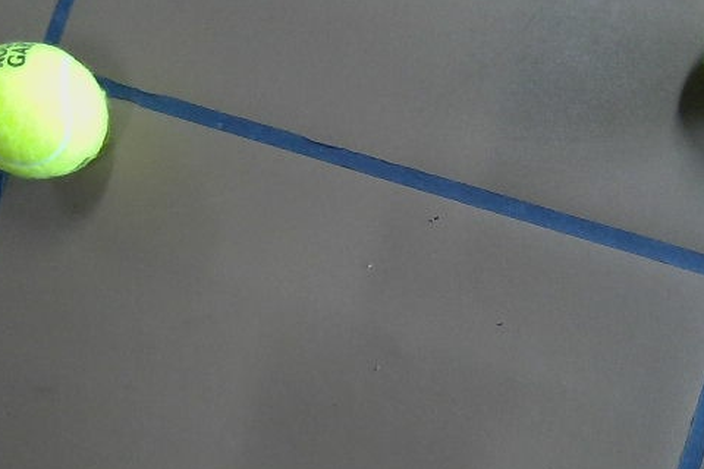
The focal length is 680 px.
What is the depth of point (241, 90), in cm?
37.4
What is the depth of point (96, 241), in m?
0.38
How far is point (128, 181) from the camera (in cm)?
37.7
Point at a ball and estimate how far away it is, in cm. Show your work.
Position in the image: (31, 110)
Endpoints: (32, 43), (32, 178)
Size in pixels = 178 - 43 = 135 px
True size ~ 6.5 cm
Depth = focal length * true size / size in pixels = 680 * 6.5 / 135 = 32.7 cm
